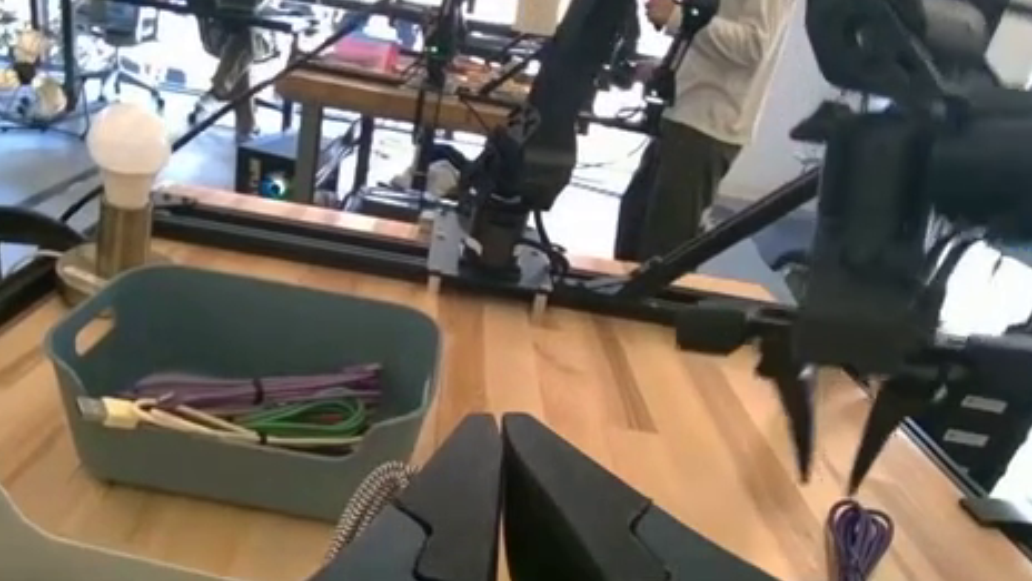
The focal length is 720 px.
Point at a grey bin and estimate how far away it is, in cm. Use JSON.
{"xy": [205, 321], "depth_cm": 48.5}
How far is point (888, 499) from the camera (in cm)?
51.4
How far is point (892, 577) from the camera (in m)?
0.433
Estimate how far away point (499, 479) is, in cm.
8.3
